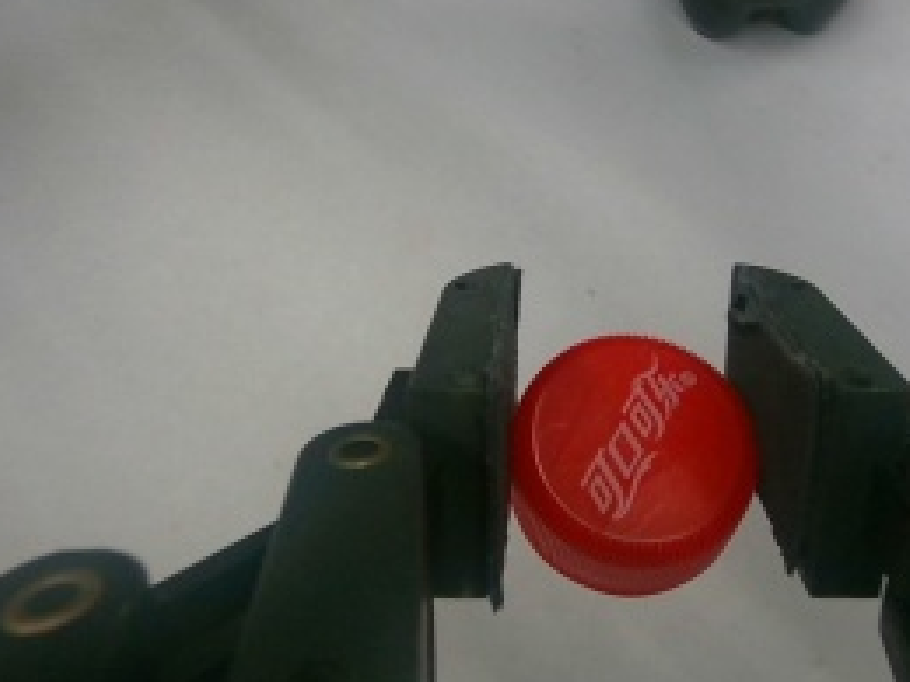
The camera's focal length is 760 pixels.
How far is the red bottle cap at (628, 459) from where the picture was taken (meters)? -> It's 0.083 m away.
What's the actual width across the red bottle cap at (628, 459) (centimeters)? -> Around 2.7 cm across.
